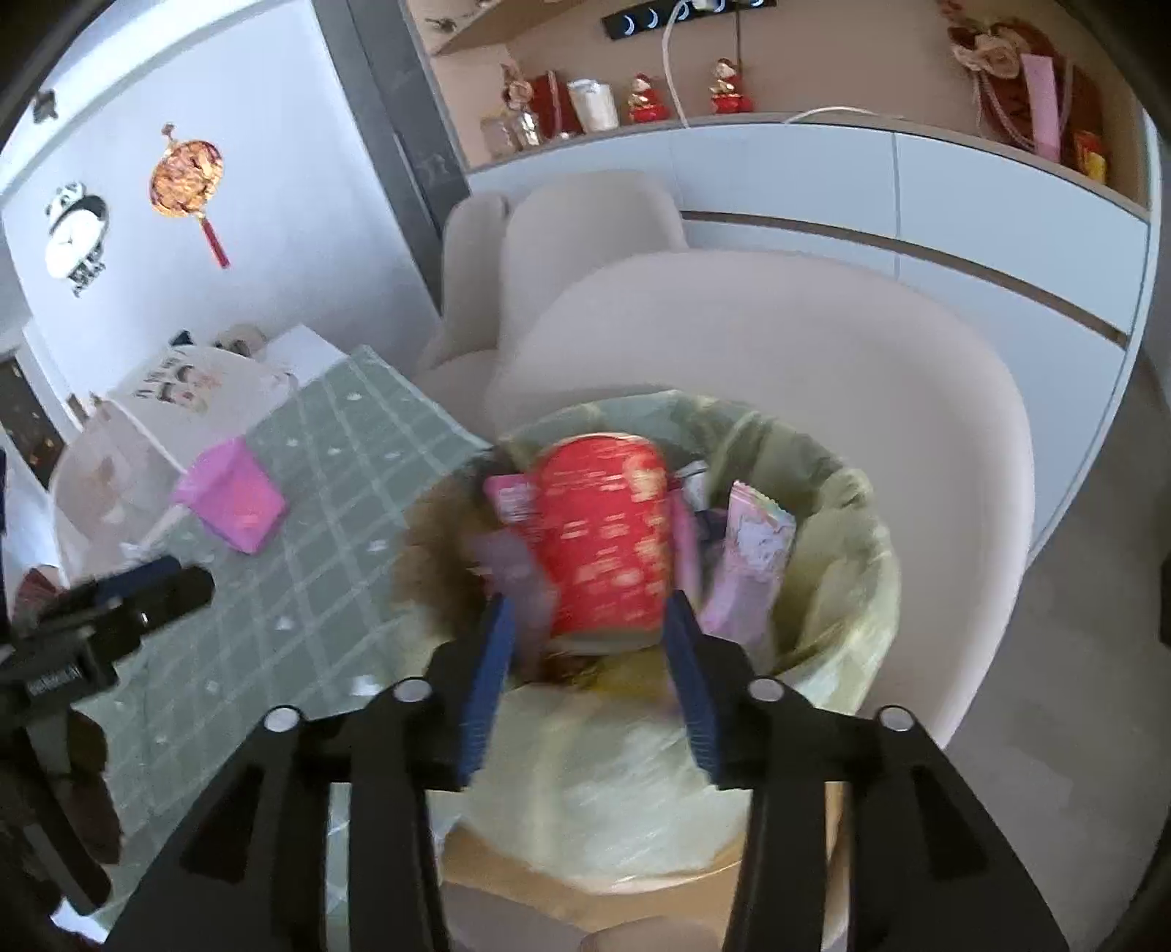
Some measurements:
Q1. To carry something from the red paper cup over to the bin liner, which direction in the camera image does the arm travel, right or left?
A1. Right.

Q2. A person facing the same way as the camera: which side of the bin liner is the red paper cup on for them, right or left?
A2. Left.

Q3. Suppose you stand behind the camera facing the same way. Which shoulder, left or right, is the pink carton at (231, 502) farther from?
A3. Right.

